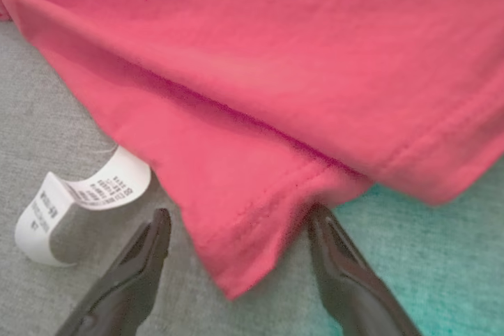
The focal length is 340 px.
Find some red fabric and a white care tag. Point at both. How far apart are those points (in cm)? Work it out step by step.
Red fabric: at (312, 54), depth ~ 11.1 cm
White care tag: at (117, 185), depth ~ 11.8 cm
Gap across the image ~ 7.8 cm
Depth gap = 11.8 - 11.1 = 0.7 cm
Total distance = sqrt(gap across the image**2 + depth gap**2) = sqrt(7.8**2 + 0.7**2) = 7.8 cm
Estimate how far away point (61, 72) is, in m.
0.15
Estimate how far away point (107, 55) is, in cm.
14.2
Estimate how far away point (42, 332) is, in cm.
10.7
